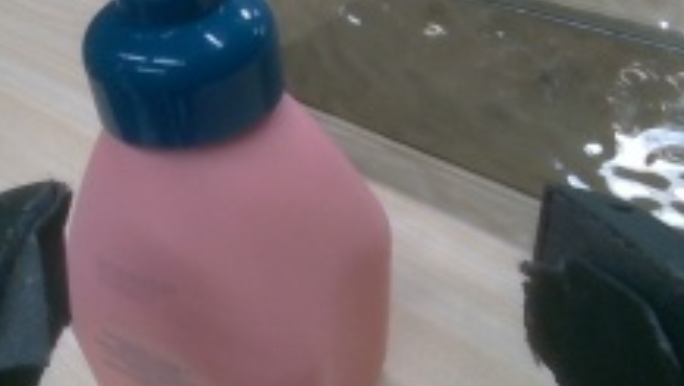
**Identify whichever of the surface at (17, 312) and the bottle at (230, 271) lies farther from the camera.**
The bottle at (230, 271), by depth.

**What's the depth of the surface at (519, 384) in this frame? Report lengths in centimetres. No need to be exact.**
Roughly 22 centimetres from the viewpoint.

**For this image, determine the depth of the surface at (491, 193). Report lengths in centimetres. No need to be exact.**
Around 28 centimetres.

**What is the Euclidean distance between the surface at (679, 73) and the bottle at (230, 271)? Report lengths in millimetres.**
146 millimetres

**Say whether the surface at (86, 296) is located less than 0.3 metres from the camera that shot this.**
yes

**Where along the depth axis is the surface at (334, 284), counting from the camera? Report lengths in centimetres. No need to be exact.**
Depth: 15 centimetres.

